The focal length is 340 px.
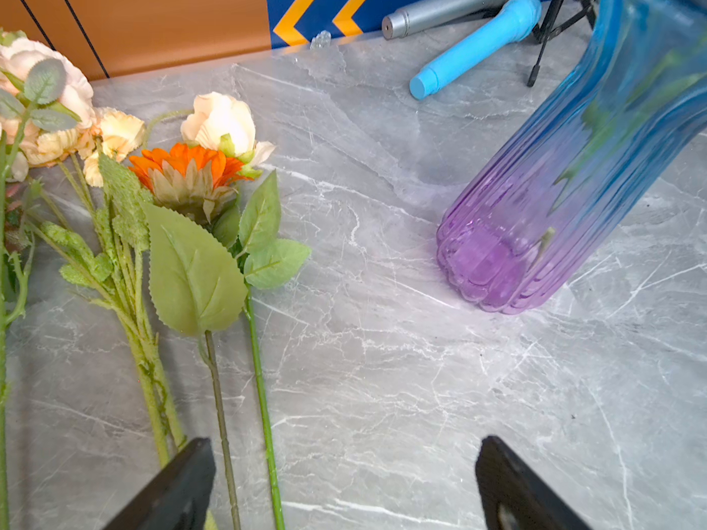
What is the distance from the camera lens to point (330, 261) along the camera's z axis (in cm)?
30.4

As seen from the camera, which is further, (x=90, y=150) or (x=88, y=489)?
(x=90, y=150)

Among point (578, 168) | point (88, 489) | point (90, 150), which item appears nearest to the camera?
point (578, 168)

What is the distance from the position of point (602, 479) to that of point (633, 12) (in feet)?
0.90

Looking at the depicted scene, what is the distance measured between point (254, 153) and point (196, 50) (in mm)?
217

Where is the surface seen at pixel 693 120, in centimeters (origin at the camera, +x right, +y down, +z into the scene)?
(14.3, -5.7, 14.4)

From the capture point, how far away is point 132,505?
0.221 feet

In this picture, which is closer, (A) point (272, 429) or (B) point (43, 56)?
(A) point (272, 429)

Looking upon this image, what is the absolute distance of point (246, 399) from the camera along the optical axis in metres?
0.25

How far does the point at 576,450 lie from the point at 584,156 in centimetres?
20.3

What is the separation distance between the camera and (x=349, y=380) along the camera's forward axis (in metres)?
0.26

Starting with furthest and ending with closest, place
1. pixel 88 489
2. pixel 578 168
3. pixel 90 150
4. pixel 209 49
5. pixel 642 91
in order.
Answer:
pixel 209 49
pixel 90 150
pixel 88 489
pixel 578 168
pixel 642 91

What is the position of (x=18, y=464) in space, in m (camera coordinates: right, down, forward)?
(-0.219, 0.122, 0.218)

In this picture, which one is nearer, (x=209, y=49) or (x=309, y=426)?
(x=309, y=426)

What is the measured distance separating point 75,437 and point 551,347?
0.36 m

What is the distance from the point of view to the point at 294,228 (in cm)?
31.5

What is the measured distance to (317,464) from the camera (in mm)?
235

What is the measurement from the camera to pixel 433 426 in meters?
0.25

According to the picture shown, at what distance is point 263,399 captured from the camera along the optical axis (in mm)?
246

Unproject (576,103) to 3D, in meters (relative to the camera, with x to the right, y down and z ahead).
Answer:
(0.113, -0.077, 0.174)

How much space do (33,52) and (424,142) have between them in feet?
1.17

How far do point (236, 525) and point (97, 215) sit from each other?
243mm

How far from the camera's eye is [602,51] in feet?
0.50
